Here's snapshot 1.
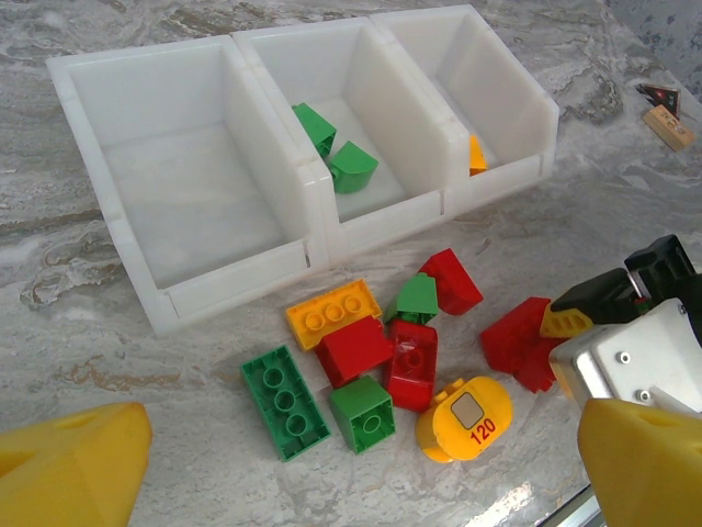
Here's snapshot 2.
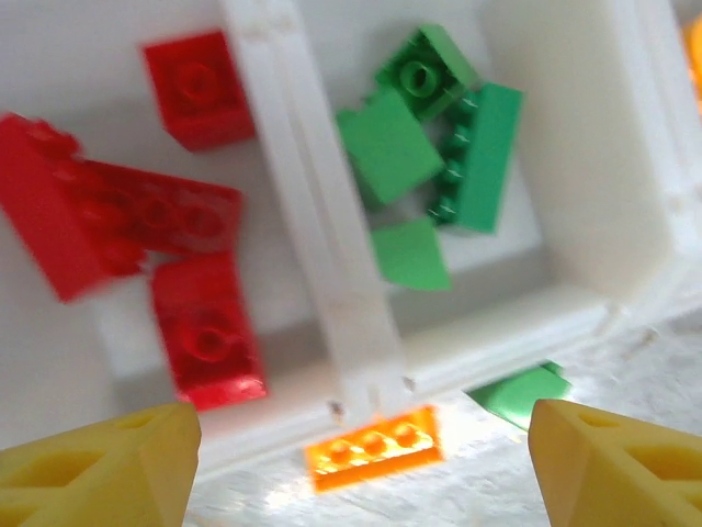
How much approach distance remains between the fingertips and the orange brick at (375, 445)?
76 mm.
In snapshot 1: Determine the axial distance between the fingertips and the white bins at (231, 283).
Estimated 169 mm.
